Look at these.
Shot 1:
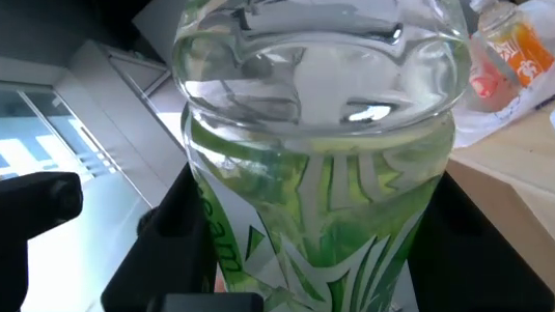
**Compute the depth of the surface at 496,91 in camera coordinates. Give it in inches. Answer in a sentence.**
Relative to the camera, the surface at 496,91 sits at a depth of 27.3 inches.

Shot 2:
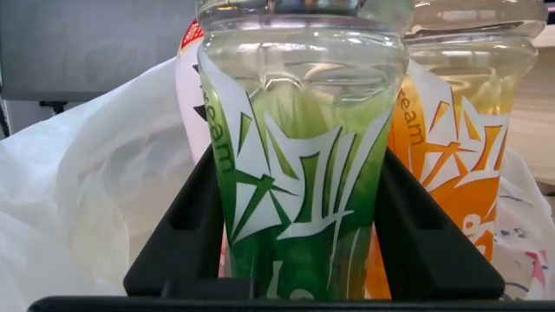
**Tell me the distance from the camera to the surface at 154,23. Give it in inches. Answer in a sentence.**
Seen from the camera, the surface at 154,23 lies at a depth of 17.8 inches.

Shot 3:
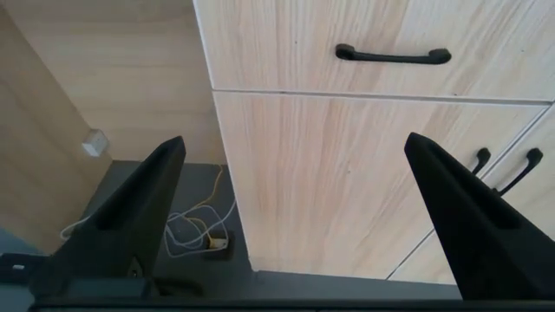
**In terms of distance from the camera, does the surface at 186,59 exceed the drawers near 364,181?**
Yes.

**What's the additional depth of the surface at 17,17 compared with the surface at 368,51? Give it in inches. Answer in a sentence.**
The extra depth of the surface at 17,17 over the surface at 368,51 is 20.0 inches.

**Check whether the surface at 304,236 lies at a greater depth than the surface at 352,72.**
Yes.

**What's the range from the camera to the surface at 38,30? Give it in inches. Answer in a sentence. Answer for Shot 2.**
Along the camera's viewing axis, the surface at 38,30 is 20.2 inches out.

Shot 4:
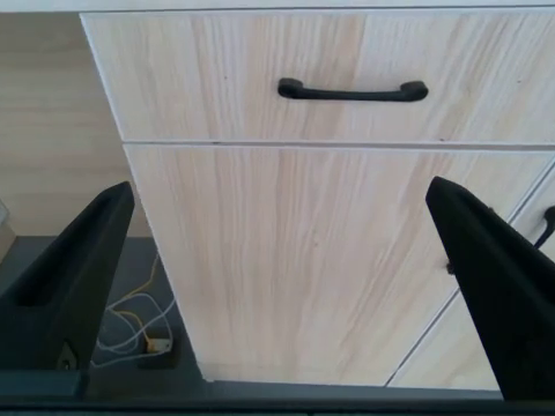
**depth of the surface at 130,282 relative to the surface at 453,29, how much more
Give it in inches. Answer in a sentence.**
Behind the surface at 453,29, at a greater camera distance, sits the surface at 130,282, by 36.7 inches.

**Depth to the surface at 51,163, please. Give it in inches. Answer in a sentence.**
As far as I can tell, the surface at 51,163 is 41.3 inches from the camera.

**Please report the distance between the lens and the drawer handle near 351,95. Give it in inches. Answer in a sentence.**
Measured from the camera, the drawer handle near 351,95 is 12.4 inches away.

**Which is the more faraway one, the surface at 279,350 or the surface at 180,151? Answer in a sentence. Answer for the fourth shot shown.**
Between the surface at 279,350 and the surface at 180,151, the greater distance from the camera belongs to the surface at 279,350.

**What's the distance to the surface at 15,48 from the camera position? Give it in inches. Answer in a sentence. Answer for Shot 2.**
The surface at 15,48 appears at a camera distance of 20.7 inches.

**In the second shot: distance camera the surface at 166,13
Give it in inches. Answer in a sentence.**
The range from the camera to the surface at 166,13 is 17.5 inches.

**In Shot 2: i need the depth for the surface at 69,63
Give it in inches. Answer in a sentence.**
The camera sees the surface at 69,63 at a depth of 19.9 inches.

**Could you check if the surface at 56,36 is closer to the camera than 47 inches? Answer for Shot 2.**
Yes.

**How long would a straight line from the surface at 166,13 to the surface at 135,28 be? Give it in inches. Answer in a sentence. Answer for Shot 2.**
The distance separating the surface at 166,13 and the surface at 135,28 is roughly 2.5 inches.

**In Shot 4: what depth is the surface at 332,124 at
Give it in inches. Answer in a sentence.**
Along the camera's viewing axis, the surface at 332,124 is 13.7 inches out.

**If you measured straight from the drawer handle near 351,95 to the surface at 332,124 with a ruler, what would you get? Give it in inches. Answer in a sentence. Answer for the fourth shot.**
A straight line from the drawer handle near 351,95 to the surface at 332,124 would be 1.6 inches long.

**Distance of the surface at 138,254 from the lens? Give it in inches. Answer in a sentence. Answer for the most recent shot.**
The scene depth at the surface at 138,254 is 50.4 inches.

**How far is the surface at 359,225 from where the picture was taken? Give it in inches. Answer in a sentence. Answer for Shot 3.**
The surface at 359,225 has a depth from the camera of 25.9 inches.

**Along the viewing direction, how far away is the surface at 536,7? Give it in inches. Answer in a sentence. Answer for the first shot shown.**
Looking through the camera, the surface at 536,7 is about 24.2 inches away.

